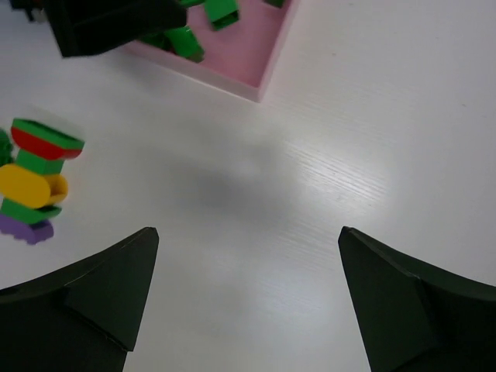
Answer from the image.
Q: How far is it from the fingertips to the green brick @ (28, 160)? (Unit: mm)
A: 304
